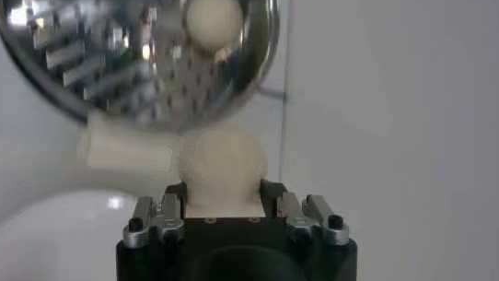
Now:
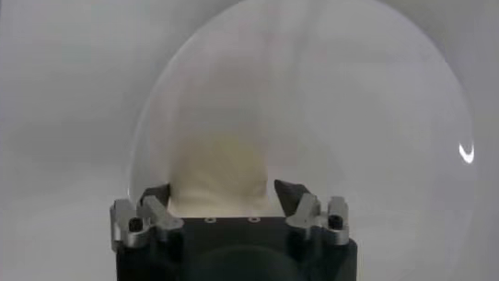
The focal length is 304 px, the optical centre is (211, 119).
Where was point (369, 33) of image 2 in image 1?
[122, 210]
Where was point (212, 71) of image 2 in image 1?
[8, 245]
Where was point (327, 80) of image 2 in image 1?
[95, 239]
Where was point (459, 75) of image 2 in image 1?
hidden
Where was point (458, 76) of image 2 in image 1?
hidden
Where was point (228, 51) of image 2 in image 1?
[21, 232]
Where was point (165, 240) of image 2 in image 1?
on the gripper
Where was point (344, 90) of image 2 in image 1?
[108, 244]
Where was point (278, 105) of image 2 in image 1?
[59, 259]
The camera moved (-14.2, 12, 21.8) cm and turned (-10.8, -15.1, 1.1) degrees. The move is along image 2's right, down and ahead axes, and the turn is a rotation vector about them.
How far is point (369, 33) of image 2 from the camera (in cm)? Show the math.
Same point in image 1: (122, 210)
Lens distortion: small
With the camera's turn undone = (122, 210) rotated by (10.8, 15.1, -1.1) degrees = (207, 148)
Shift in x = 207 - 369 = -162 px
Pixels from centre = 207 - 211 = -4 px
Depth = (focal length * move right - pixels from centre * move ahead) / shift = (304 * (-14.2) - (-4) * 21.8) / (-162) = (-4316.8 - (-87.2)) / (-162) = -4229.6 / (-162) = 26.1 cm
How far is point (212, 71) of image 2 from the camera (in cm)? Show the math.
Same point in image 1: (8, 245)
Lens distortion: small
With the camera's turn undone = (8, 245) rotated by (10.8, 15.1, -1.1) degrees = (117, 174)
Shift in y = 174 - 71 = 103 px
Pixels from centre = 174 - 119 = 55 px
Depth = (focal length * move down - pixels from centre * move ahead) / shift = (304 * 12 - 55 * 21.8) / 103 = (3648 - 1199) / 103 = 2449 / 103 = 23.8 cm
